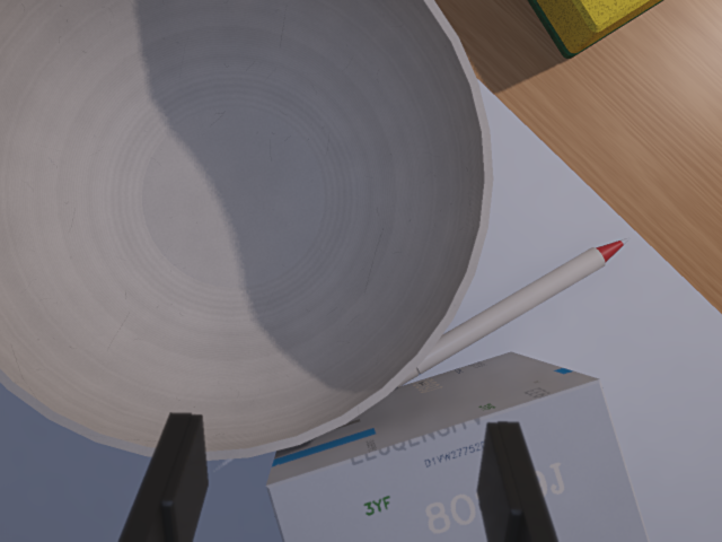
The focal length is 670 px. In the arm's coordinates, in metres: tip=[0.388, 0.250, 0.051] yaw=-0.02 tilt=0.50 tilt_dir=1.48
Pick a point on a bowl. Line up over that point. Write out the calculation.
Bowl: at (231, 211)
Spot straight below the gripper: (333, 371)
Error right in the image: about -0.045 m
Error up in the image: about 0.063 m
Image right, in the arm's axes = (cos(yaw), sin(yaw)) = (cos(-0.02), sin(-0.02)) = (1.000, -0.020)
Image up, in the arm's axes = (-sin(yaw), cos(yaw)) = (0.020, 1.000)
Move = error right * image right + error up * image up = -0.045 * (1.000, -0.020) + 0.063 * (0.020, 1.000) = (-0.044, 0.064) m
Target = tip + move = (0.388, 0.250) + (-0.044, 0.064) = (0.344, 0.314) m
Length of the move = sqrt((-0.044)^2 + 0.064^2) = 0.078 m
Lined up to begin with (within 0.02 m)? 0.078 >= 0.02, so no
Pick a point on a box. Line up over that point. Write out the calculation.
Box: at (437, 456)
Spot straight below the gripper: (333, 371)
Error right in the image: about 0.030 m
Error up in the image: about -0.017 m
Image right, in the arm's axes = (cos(yaw), sin(yaw)) = (cos(-0.02), sin(-0.02)) = (1.000, -0.020)
Image up, in the arm's axes = (-sin(yaw), cos(yaw)) = (0.020, 1.000)
Move = error right * image right + error up * image up = 0.030 * (1.000, -0.020) + (-0.017) * (0.020, 1.000) = (0.030, -0.018) m
Target = tip + move = (0.388, 0.250) + (0.030, -0.018) = (0.418, 0.232) m
Length of the move = sqrt(0.030^2 + (-0.018)^2) = 0.035 m
Lined up to begin with (within 0.02 m)? 0.035 >= 0.02, so no
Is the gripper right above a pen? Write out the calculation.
Pen: at (517, 305)
Spot straight below the gripper: (333, 371)
Error right in the image: about 0.078 m
Error up in the image: about 0.027 m
Image right, in the arm's axes = (cos(yaw), sin(yaw)) = (cos(-0.02), sin(-0.02)) = (1.000, -0.020)
Image up, in the arm's axes = (-sin(yaw), cos(yaw)) = (0.020, 1.000)
Move = error right * image right + error up * image up = 0.078 * (1.000, -0.020) + 0.027 * (0.020, 1.000) = (0.079, 0.025) m
Target = tip + move = (0.388, 0.250) + (0.079, 0.025) = (0.467, 0.275) m
Length of the move = sqrt(0.079^2 + 0.025^2) = 0.083 m
Lined up (within 0.02 m)? 0.083 >= 0.02, so no
